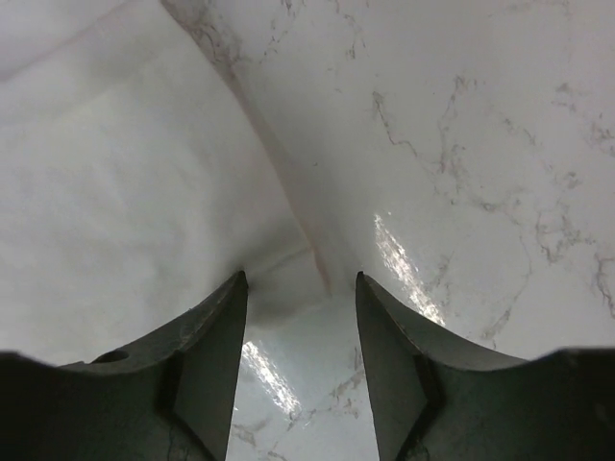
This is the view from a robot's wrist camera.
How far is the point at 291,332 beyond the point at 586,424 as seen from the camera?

12.4cm more distance.

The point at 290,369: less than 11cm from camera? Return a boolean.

False

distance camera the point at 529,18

The point at 529,18 sits about 13.6cm away.

